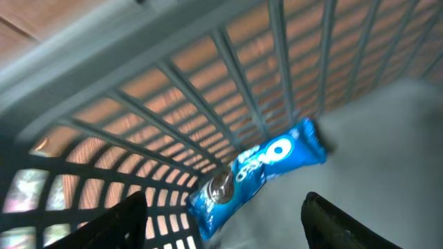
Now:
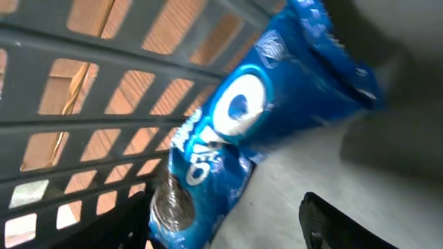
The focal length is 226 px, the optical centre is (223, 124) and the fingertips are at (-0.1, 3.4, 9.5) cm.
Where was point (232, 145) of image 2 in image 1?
[265, 166]
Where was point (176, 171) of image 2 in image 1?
[234, 171]
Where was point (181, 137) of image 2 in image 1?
[245, 155]
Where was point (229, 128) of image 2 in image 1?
[271, 157]
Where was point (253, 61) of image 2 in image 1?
[288, 135]
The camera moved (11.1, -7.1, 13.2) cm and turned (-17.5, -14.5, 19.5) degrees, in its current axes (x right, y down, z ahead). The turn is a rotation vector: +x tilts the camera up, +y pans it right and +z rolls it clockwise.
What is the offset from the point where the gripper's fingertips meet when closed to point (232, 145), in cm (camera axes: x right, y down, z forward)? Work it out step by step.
Same point in image 1: (265, 166)
Lens distortion: small
Without the rotation = (265, 166) rotated by (17.5, 14.5, -19.5) degrees = (329, 70)
Parallax in x = 329 − 232 = 97 px
Pixels from centre = 329 − 223 = 106 px
Depth = (focal length × move right − pixels from centre × move ahead) ÷ parallax = (226 × 11.1 − 106 × 13.2) ÷ 97 = (2508.6 − 1399.2) ÷ 97 = 1109.4 ÷ 97 = 11.4 cm
Right of the camera = (x − centre x) × depth ÷ focal length = (232 − 223) × 11.4 ÷ 226 = 0.5 cm
Down from the camera = (y − centre y) × depth ÷ focal length = (145 − 124) × 11.4 ÷ 226 = 1.1 cm
Offset = (right, down, depth) − fingertips = (0.5, 1.1, 11.4) − (-0.1, 3.4, 9.5) = (0.6, -2.3, 1.9) cm
If I closed now, would that point be between the fingertips? no
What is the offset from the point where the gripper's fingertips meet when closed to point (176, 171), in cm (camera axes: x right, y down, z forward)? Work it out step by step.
Same point in image 1: (234, 171)
Lens distortion: small
Without the rotation = (234, 171) rotated by (17.5, 14.5, -19.5) degrees = (296, 86)
Parallax in x = 296 − 176 = 120 px
Pixels from centre = 296 − 223 = 73 px
Depth = (focal length × move right − pixels from centre × move ahead) ÷ parallax = (226 × 11.1 − 73 × 13.2) ÷ 120 = (2508.6 − 963.6) ÷ 120 = 1545 ÷ 120 = 12.9 cm
Right of the camera = (x − centre x) × depth ÷ focal length = (176 − 223) × 12.9 ÷ 226 = -2.7 cm
Down from the camera = (y − centre y) × depth ÷ focal length = (171 − 124) × 12.9 ÷ 226 = 2.7 cm
Offset = (right, down, depth) − fingertips = (-2.7, 2.7, 12.9) − (-0.1, 3.4, 9.5) = (-2.6, -0.7, 3.4) cm
If I closed now, would that point be between the fingertips? no
